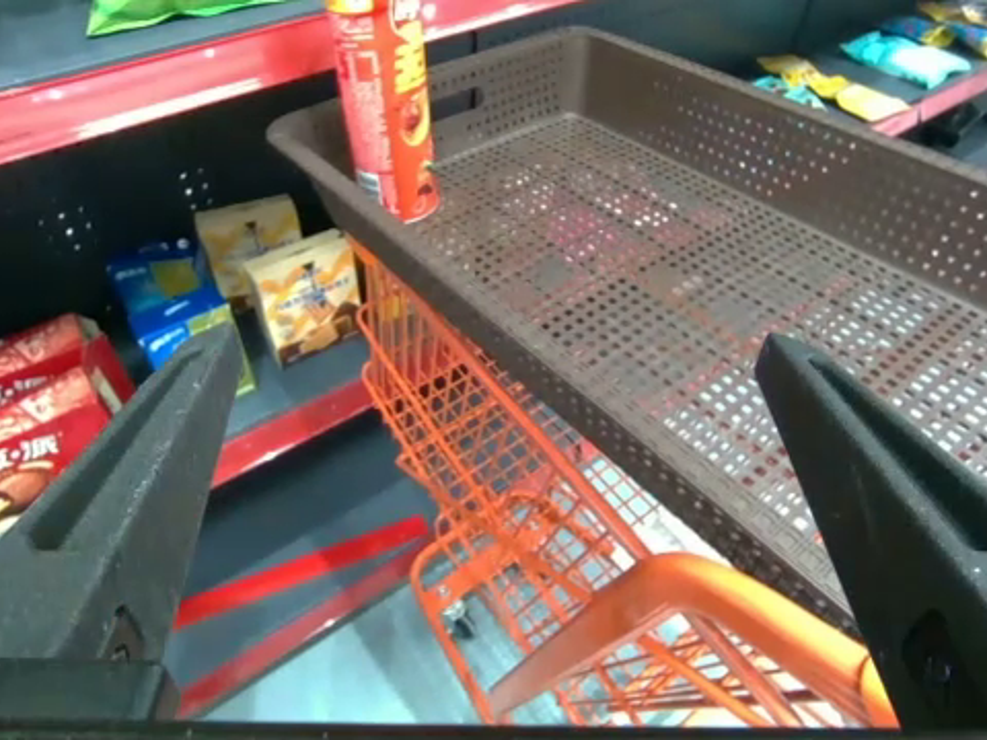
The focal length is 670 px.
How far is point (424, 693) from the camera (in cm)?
101.8
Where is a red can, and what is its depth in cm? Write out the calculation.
Pixel: (367, 54)
Opposite edges: (346, 113), (428, 105)
Size in pixels = sqrt((428 - 346)**2 + (113 - 105)**2) = 82 px
True size ~ 6.1 cm
Depth = focal length * true size / size in pixels = 670 * 6.1 / 82 = 49.8 cm
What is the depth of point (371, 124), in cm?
49.2
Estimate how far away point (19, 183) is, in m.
0.692
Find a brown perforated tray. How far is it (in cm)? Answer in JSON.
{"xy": [673, 218], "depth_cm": 54.7}
